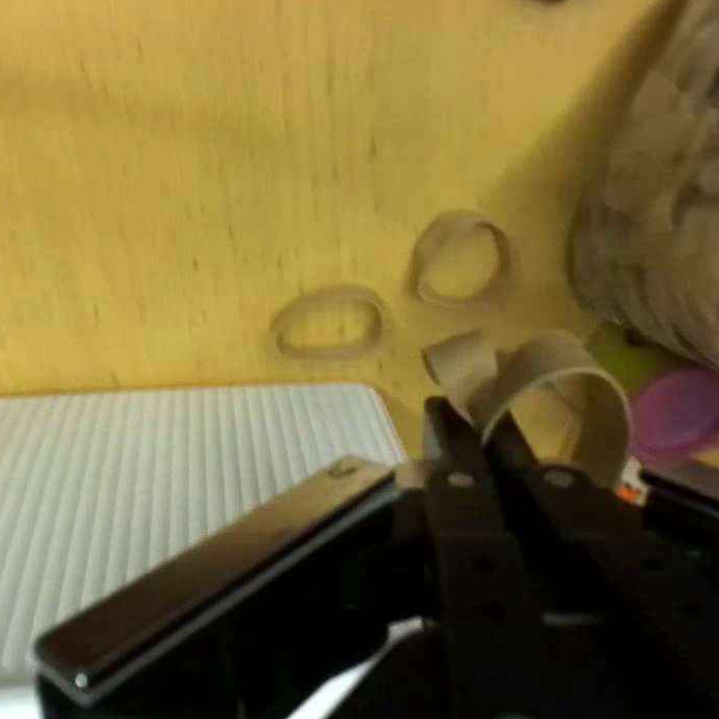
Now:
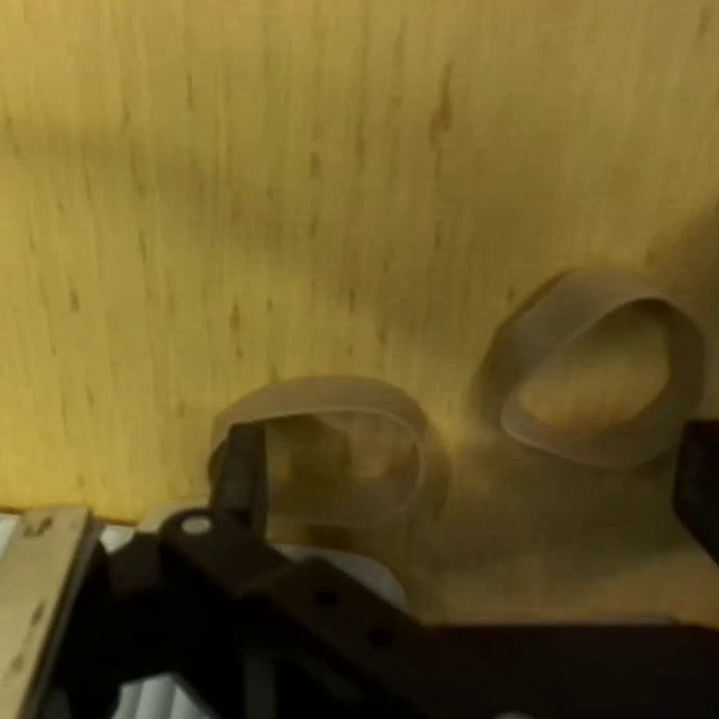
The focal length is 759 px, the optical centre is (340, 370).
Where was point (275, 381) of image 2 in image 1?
[302, 292]
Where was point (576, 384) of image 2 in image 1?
[454, 271]
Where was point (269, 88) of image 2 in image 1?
[289, 146]
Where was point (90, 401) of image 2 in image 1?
[204, 317]
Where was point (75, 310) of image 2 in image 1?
[196, 268]
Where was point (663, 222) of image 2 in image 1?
[482, 186]
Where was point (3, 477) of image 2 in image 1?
[156, 369]
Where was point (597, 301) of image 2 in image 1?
[456, 227]
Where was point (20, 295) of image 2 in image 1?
[167, 264]
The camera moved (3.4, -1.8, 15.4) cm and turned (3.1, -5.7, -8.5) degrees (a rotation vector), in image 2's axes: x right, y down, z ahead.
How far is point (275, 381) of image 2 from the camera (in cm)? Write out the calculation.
Same point in image 1: (302, 292)
Lens distortion: small
Without the rotation = (302, 292) rotated by (-3.1, 5.7, 8.5) degrees = (386, 334)
Parallax in x = 386 - 275 = 111 px
Pixels from centre = 386 - 340 = 46 px
Depth = (focal length * move right - pixels from centre * move ahead) / parallax = (759 * 3.4 - 46 * 15.4) / 111 = (2580.6 - 708.4) / 111 = 1872.2 / 111 = 16.9 cm
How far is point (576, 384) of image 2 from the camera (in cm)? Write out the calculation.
Same point in image 1: (454, 271)
Lens distortion: small
Without the rotation = (454, 271) rotated by (-3.1, 5.7, 8.5) degrees = (542, 335)
Parallax in y = 335 - 384 = -49 px
Pixels from centre = 335 - 370 = -35 px
Depth = (focal length * move down - pixels from centre * move ahead) / parallax = (759 * (-1.8) - (-35) * 15.4) / (-49) = (-1366.2 - (-539)) / (-49) = -827.2 / (-49) = 16.9 cm
